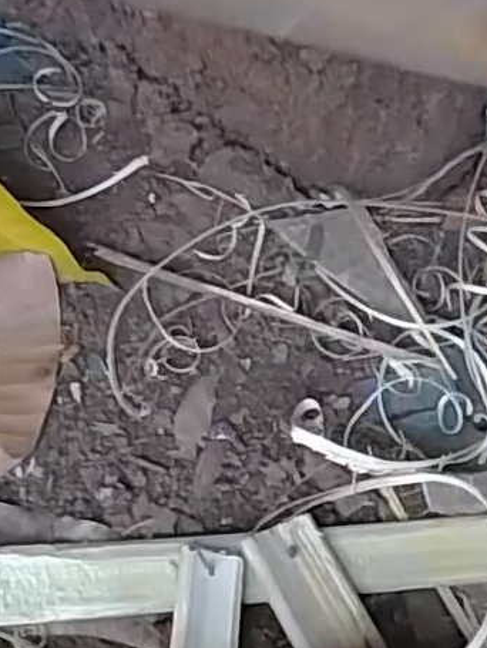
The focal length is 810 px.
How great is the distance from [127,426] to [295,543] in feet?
0.281

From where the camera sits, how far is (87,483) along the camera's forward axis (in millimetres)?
336

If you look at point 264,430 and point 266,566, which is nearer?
point 266,566

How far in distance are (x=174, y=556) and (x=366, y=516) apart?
8.4cm

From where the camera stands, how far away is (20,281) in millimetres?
366

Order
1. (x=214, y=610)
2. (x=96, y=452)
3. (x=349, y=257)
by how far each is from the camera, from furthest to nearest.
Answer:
(x=349, y=257) > (x=96, y=452) > (x=214, y=610)

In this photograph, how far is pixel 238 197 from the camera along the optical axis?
39.7 cm

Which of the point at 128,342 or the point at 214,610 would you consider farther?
the point at 128,342

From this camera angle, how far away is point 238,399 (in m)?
0.364

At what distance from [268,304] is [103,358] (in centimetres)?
7.8

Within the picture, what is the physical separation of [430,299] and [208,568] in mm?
169

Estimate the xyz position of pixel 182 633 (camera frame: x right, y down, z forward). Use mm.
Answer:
(-22, 116, 310)

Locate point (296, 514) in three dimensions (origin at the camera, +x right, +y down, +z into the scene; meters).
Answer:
(0.023, 0.080, 0.344)

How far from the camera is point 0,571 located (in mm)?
313

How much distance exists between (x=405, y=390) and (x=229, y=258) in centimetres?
10.3

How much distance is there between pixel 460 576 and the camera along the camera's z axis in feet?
1.100

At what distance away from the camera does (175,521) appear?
337 millimetres

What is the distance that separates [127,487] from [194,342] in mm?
71

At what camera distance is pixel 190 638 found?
1.009 feet

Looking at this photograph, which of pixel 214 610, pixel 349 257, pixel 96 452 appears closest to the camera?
pixel 214 610

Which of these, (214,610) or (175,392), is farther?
(175,392)

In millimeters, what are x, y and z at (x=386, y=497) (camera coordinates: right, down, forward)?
(63, 76, 354)

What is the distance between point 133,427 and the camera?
0.349 m
